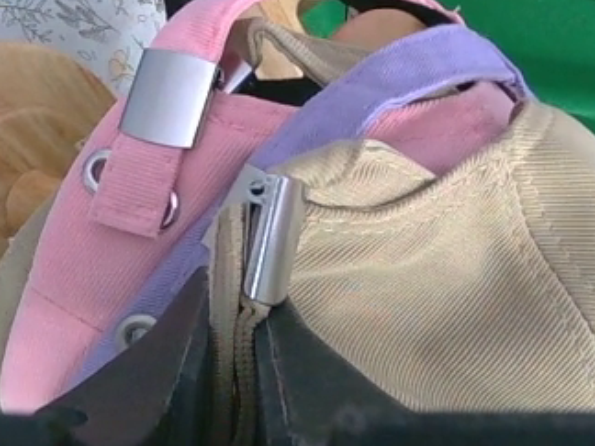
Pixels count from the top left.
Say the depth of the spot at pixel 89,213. Approx. 6.3 in.
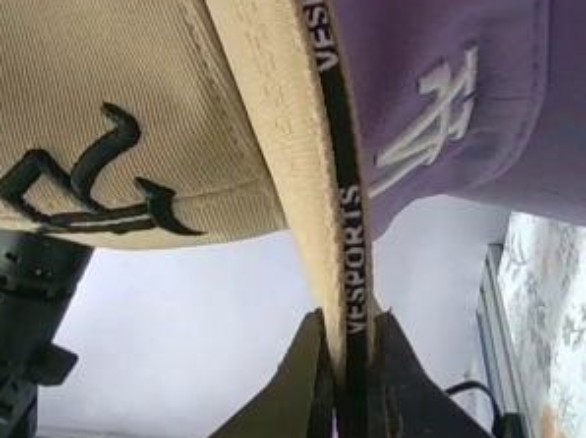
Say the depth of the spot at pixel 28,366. Approx. 15.7 in.
